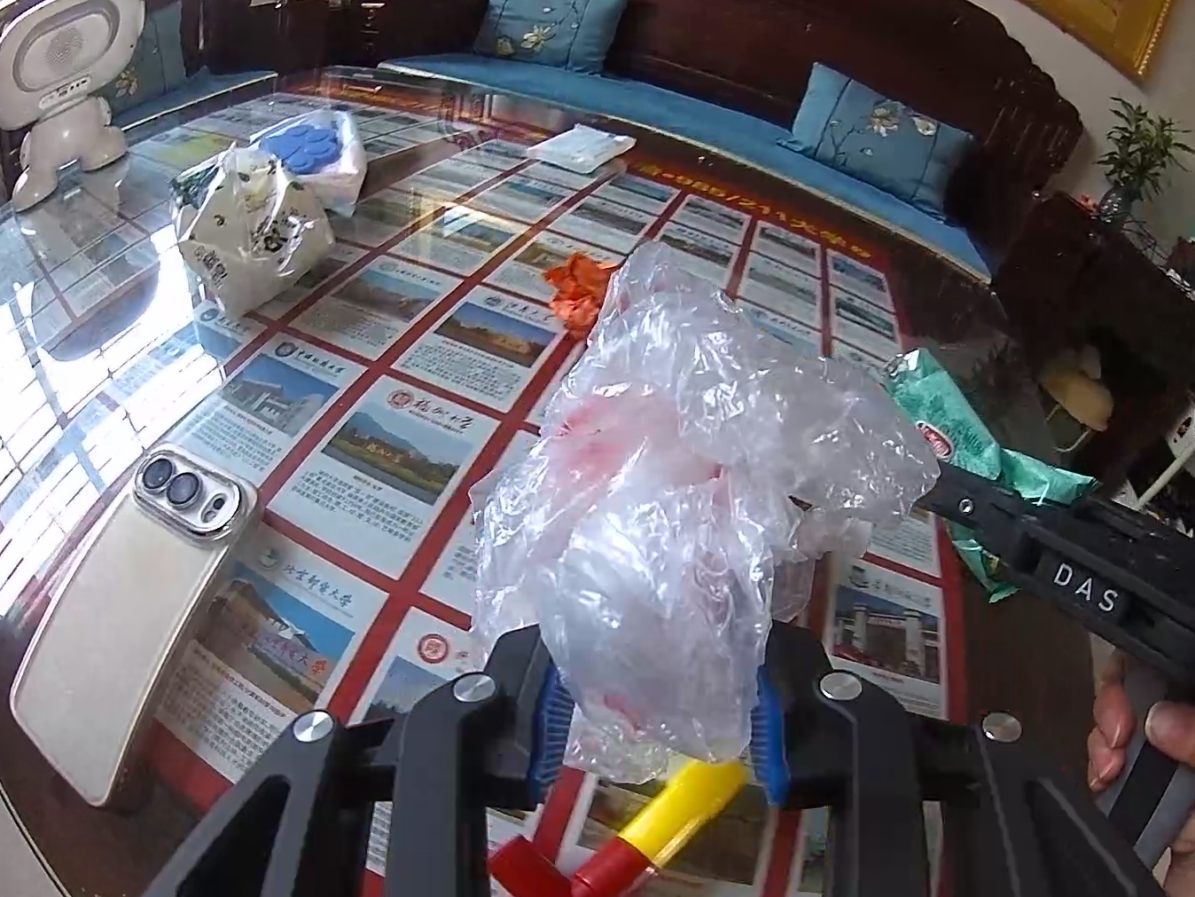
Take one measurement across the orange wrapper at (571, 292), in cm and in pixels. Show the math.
Real size ≈ 4.0 cm
Endpoints: (561, 319), (586, 255)
Size in pixels = sqrt((586 - 561)^2 + (319 - 255)^2) = 69 px
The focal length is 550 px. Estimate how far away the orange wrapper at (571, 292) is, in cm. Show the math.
Depth = focal length * real size / size in pixels = 550 * 4.0 / 69 = 31.9 cm
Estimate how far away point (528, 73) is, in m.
1.26
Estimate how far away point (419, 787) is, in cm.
5.4
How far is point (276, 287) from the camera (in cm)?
26.0
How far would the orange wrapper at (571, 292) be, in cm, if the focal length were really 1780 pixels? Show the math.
Depth = focal length * real size / size in pixels = 1780 * 4.0 / 69 = 103.2 cm
